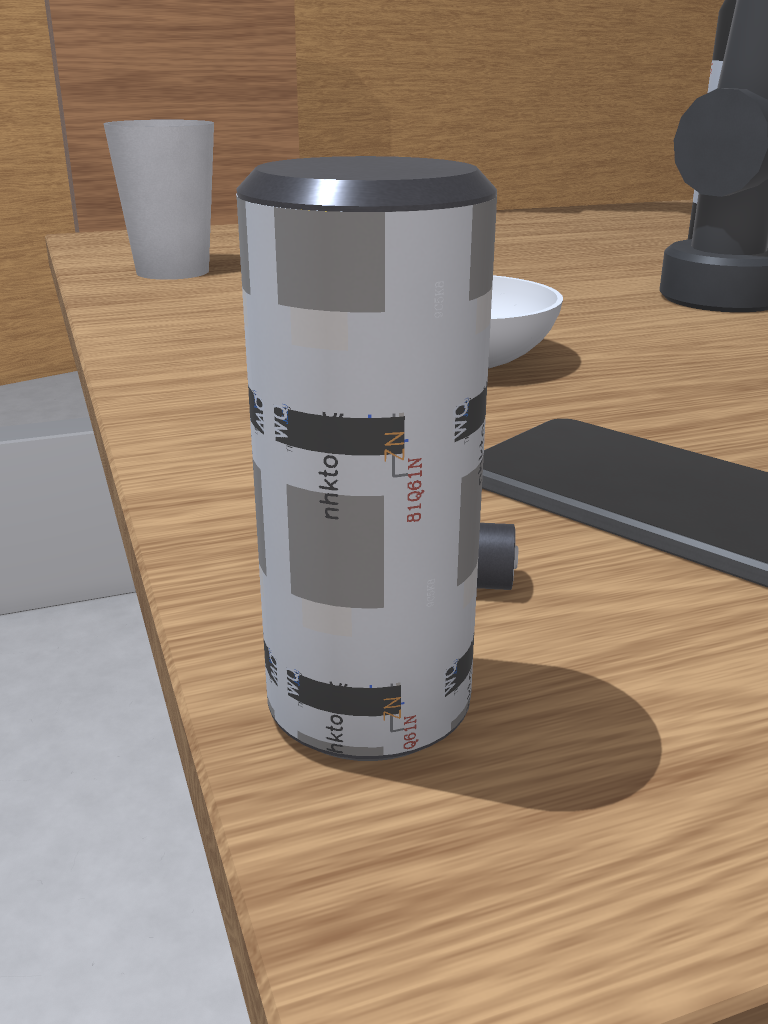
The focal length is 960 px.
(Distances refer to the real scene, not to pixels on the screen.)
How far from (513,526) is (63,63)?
2.132 meters

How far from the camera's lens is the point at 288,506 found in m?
0.204

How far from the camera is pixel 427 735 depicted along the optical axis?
22.9cm

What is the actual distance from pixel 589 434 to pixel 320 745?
22.6 cm

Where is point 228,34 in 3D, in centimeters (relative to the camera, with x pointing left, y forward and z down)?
(34.8, 214.2, -107.0)

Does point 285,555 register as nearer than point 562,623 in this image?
Yes

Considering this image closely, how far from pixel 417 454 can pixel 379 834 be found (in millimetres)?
84

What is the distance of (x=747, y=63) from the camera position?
58.6 centimetres

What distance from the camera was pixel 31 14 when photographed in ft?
9.682

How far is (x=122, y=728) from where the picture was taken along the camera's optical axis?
162.1 centimetres

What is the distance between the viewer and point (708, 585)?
0.309 meters

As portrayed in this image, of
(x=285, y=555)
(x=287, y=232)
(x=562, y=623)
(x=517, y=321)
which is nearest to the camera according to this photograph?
(x=287, y=232)

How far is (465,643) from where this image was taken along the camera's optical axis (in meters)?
0.229

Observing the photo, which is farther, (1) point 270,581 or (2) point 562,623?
(2) point 562,623

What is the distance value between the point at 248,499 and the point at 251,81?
6.872 ft

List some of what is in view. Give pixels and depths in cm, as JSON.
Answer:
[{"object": "can", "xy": [367, 440], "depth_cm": 19.1}]

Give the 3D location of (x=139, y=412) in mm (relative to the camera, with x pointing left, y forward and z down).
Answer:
(117, 456, -47)

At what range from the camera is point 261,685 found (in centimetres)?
26.0
